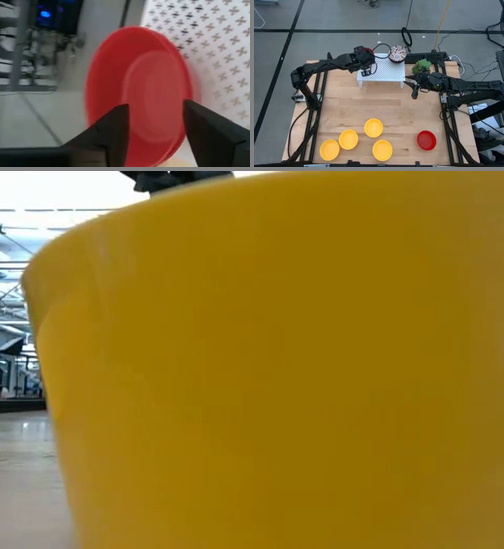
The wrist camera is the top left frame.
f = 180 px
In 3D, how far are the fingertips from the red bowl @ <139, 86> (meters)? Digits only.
0.085
